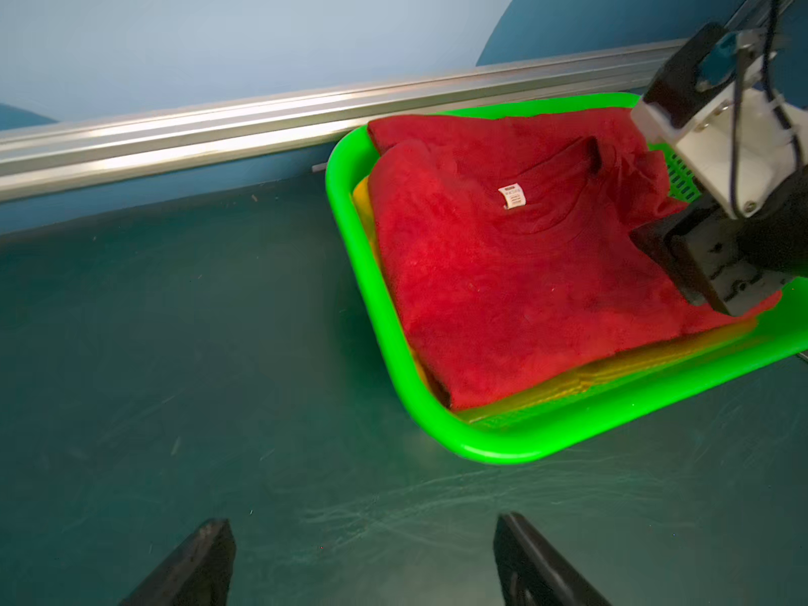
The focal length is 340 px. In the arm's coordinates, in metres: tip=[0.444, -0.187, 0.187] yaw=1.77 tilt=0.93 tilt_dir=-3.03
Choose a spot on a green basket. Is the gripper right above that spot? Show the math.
Green basket: at (516, 448)
Spot straight below the gripper: (340, 495)
Offset right in the picture ~ 0.092 m
Offset up in the picture ~ 0.022 m
Picture right, in the arm's axes = (cos(yaw), sin(yaw)) = (cos(1.77), sin(1.77)) = (-0.198, 0.980)
Picture up, in the arm's axes = (-sin(yaw), cos(yaw)) = (-0.980, -0.198)
Move = offset right * picture right + offset up * picture up = 0.092 * (-0.198, 0.980) + 0.022 * (-0.980, -0.198) = (-0.040, 0.086) m
New position = tip + move = (0.444, -0.187) + (-0.040, 0.086) = (0.404, -0.101) m
Length of the move = sqrt((-0.040)**2 + 0.086**2) = 0.095 m
Lined up (within 0.02 m)? 0.095 >= 0.02, so no
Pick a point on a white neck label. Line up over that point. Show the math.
White neck label: at (513, 196)
Spot straight below the gripper: (340, 495)
Offset right in the picture ~ 0.147 m
Offset up in the picture ~ 0.226 m
Picture right, in the arm's axes = (cos(yaw), sin(yaw)) = (cos(1.77), sin(1.77)) = (-0.198, 0.980)
Picture up, in the arm's axes = (-sin(yaw), cos(yaw)) = (-0.980, -0.198)
Move = offset right * picture right + offset up * picture up = 0.147 * (-0.198, 0.980) + 0.226 * (-0.980, -0.198) = (-0.251, 0.099) m
New position = tip + move = (0.444, -0.187) + (-0.251, 0.099) = (0.193, -0.088) m
Length of the move = sqrt((-0.251)**2 + 0.099**2) = 0.270 m
Lined up before moving (within 0.02 m)? 0.270 >= 0.02, so no
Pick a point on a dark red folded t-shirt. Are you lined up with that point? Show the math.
Dark red folded t-shirt: at (491, 283)
Spot straight below the gripper: (340, 495)
Offset right in the picture ~ 0.112 m
Offset up in the picture ~ 0.142 m
Picture right, in the arm's axes = (cos(yaw), sin(yaw)) = (cos(1.77), sin(1.77)) = (-0.198, 0.980)
Picture up, in the arm's axes = (-sin(yaw), cos(yaw)) = (-0.980, -0.198)
Move = offset right * picture right + offset up * picture up = 0.112 * (-0.198, 0.980) + 0.142 * (-0.980, -0.198) = (-0.161, 0.082) m
New position = tip + move = (0.444, -0.187) + (-0.161, 0.082) = (0.283, -0.105) m
Length of the move = sqrt((-0.161)**2 + 0.082**2) = 0.181 m
Lined up (within 0.02 m)? 0.181 >= 0.02, so no
